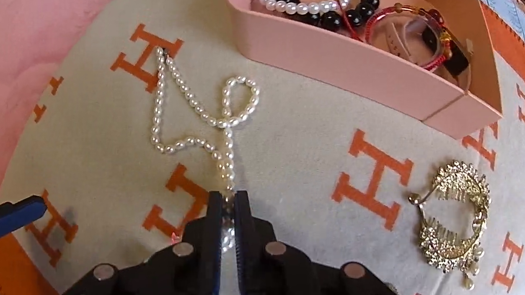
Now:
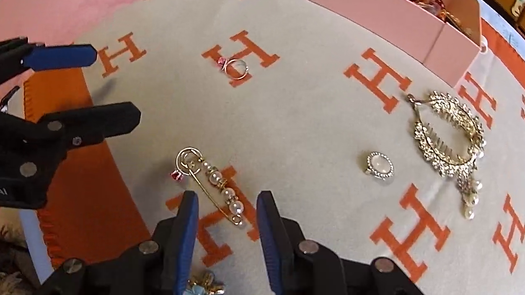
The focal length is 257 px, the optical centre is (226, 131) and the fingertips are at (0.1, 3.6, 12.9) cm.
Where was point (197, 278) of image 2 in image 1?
out of view
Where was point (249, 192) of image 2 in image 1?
out of view
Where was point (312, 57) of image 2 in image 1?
[286, 187]
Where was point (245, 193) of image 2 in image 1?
out of view
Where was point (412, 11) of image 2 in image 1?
[413, 75]
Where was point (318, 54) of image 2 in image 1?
[292, 178]
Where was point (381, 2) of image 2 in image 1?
[364, 62]
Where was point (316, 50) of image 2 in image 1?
[287, 172]
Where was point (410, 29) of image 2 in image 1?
[408, 91]
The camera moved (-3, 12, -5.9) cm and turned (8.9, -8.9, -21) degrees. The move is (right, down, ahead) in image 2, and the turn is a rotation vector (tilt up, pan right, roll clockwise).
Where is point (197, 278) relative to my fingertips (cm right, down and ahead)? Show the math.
In image 1: out of view, so can't triangulate
Depth ≈ 12.0 cm
Right of the camera ≈ -1.6 cm
Down from the camera ≈ 7.8 cm
From the fingertips = (right, down, depth) - fingertips = (-1.6, 7.8, 12.0) - (0.1, 3.6, 12.9) = (-1.7, 4.2, -0.9) cm
Between the fingers? no
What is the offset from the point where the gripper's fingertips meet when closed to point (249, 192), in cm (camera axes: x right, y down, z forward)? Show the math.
In image 1: out of view, so can't triangulate
Depth ≈ 14.1 cm
Right of the camera = (x - centre x) × depth / focal length = (249 - 226) × 14.1 / 257 = 1.3 cm
Down from the camera = (y - centre y) × depth / focal length = (192 - 131) × 14.1 / 257 = 3.3 cm
From the fingertips = (right, down, depth) - fingertips = (1.3, 3.3, 14.1) - (0.1, 3.6, 12.9) = (1.2, -0.3, 1.2) cm
Between the fingers? maybe
